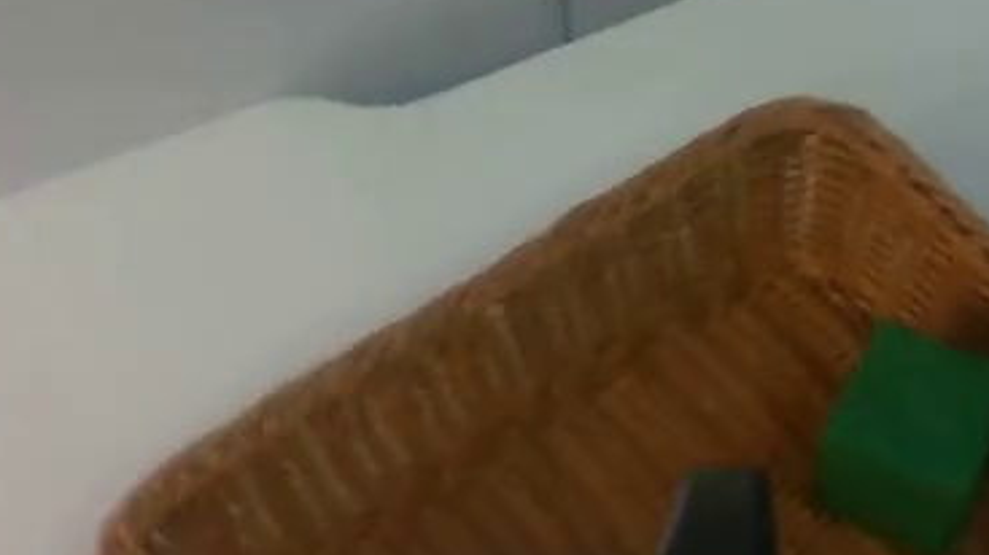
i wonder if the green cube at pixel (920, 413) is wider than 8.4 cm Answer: No.
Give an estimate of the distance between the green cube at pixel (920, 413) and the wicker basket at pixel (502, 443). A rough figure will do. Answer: 14 cm.
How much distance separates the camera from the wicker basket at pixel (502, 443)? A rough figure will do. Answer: 56 cm.
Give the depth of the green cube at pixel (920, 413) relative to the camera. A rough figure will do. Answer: 51 cm.
